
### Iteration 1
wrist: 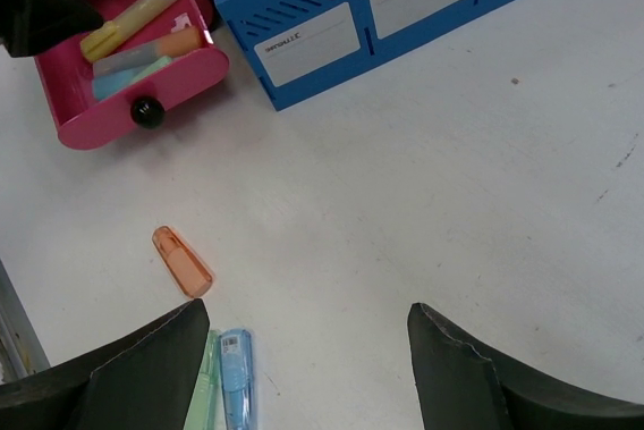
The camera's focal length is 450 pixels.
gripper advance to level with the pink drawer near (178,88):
30.8 centimetres

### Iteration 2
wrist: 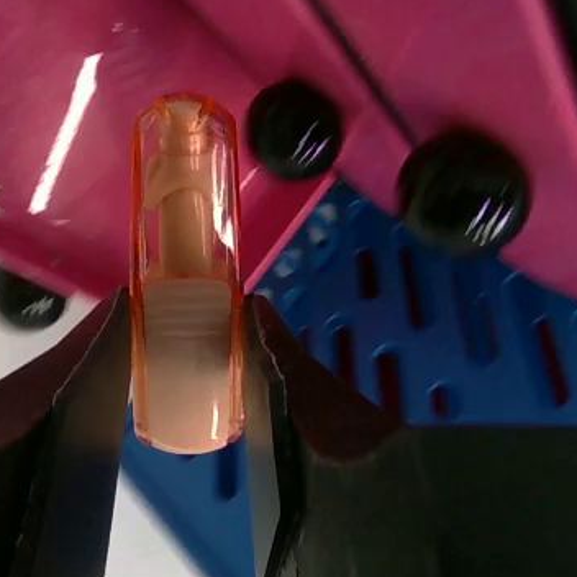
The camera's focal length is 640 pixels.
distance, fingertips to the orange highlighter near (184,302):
1.1 centimetres
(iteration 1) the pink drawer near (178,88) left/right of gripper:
Left
